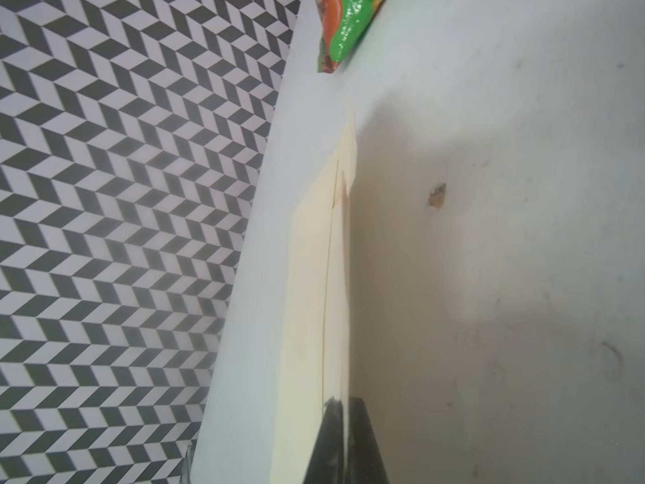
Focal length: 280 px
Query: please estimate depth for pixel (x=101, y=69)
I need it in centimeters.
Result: 38.0 cm
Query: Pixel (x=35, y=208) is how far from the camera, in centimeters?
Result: 35.9 cm
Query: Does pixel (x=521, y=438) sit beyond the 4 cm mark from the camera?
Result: Yes
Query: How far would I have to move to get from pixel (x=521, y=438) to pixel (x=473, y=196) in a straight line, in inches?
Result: 2.9 in
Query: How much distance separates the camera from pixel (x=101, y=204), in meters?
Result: 0.390 m
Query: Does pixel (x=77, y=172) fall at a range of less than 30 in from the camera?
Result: Yes
